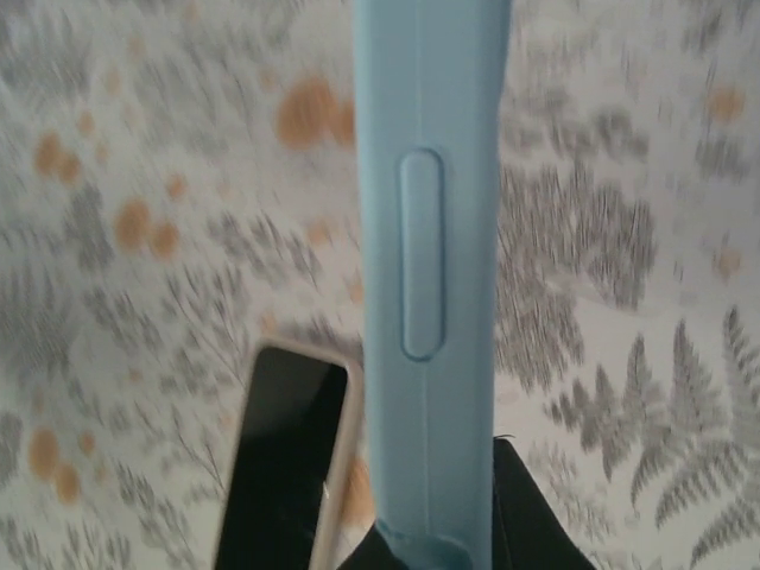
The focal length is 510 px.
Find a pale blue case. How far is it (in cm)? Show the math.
Location: (428, 42)
Edges: (365, 285), (494, 285)
Apparent size = 494 - 365 = 129 px
Actual size ≈ 1.3 cm
Distance from the camera = focal length * actual size / apparent size = 510 * 1.3 / 129 = 5.1 cm
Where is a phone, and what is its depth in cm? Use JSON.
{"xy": [302, 416], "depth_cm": 27.4}
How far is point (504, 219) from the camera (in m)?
0.25
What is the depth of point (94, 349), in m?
0.38
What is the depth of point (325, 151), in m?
0.30
